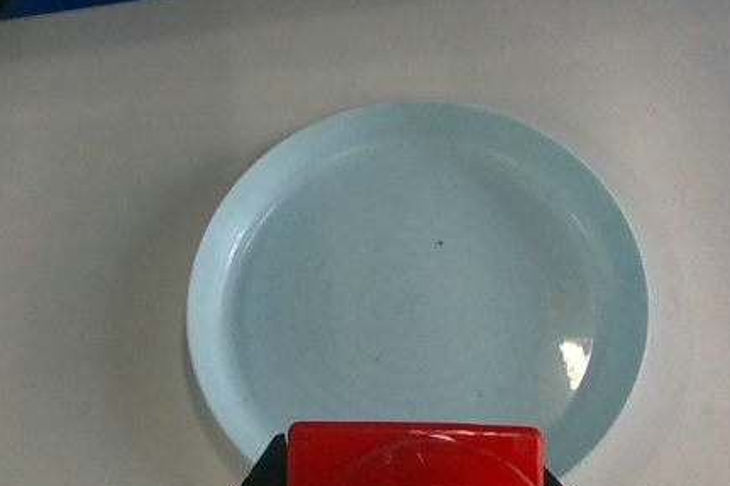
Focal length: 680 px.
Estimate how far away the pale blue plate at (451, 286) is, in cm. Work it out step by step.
Actual size ~ 18.7 cm
Edges: (189, 276), (648, 294)
Size in the image = sqrt((648 - 189)**2 + (294 - 276)**2) = 459 px
Depth = focal length * actual size / size in the image = 680 * 18.7 / 459 = 27.7 cm
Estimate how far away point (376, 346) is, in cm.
28.2
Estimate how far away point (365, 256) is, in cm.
29.8
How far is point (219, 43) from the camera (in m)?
0.37
